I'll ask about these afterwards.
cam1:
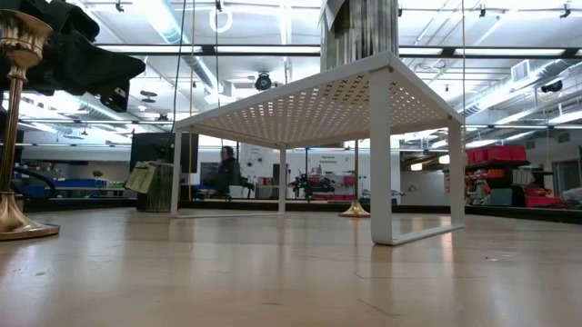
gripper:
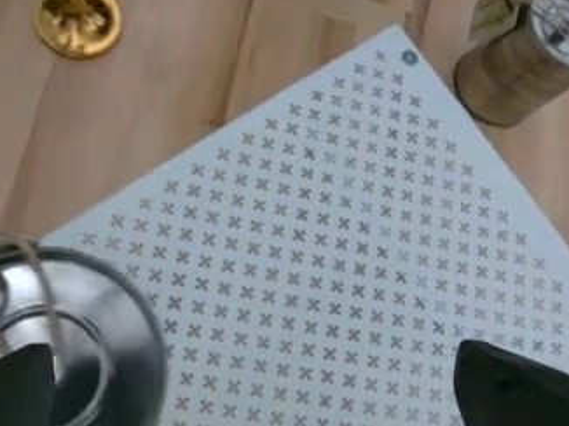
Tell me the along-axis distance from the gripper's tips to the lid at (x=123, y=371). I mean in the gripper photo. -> 58mm
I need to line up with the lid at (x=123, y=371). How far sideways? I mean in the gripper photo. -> 36mm left
